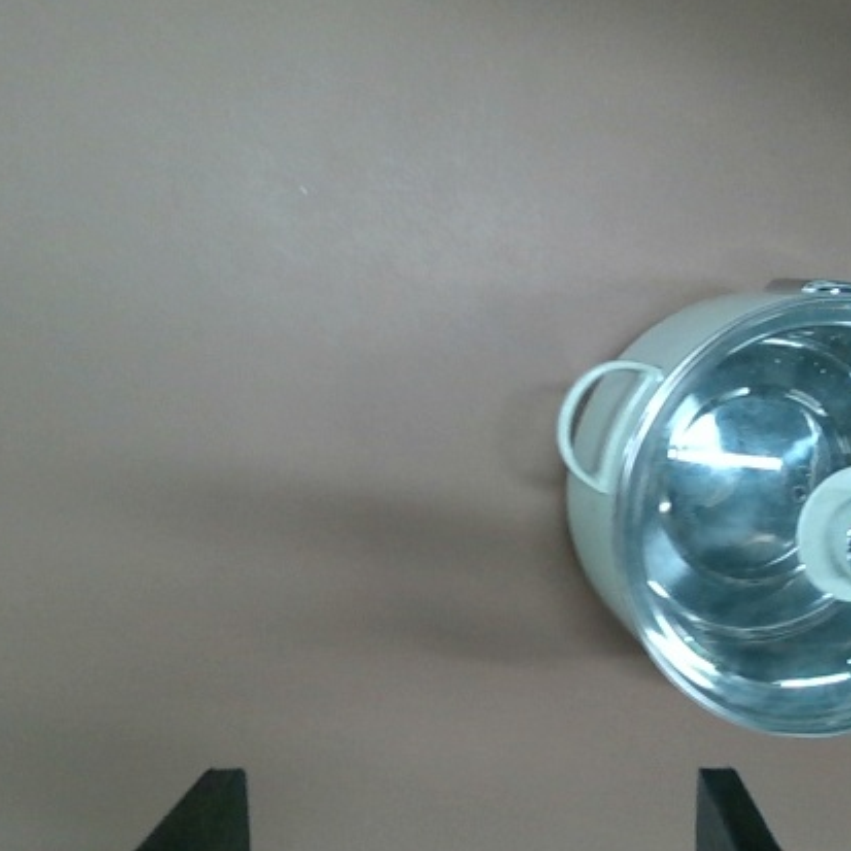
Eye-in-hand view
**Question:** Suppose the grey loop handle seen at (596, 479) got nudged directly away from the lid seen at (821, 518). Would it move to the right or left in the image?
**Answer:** Left

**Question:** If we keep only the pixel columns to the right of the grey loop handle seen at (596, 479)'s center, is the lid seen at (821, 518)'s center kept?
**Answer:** Yes

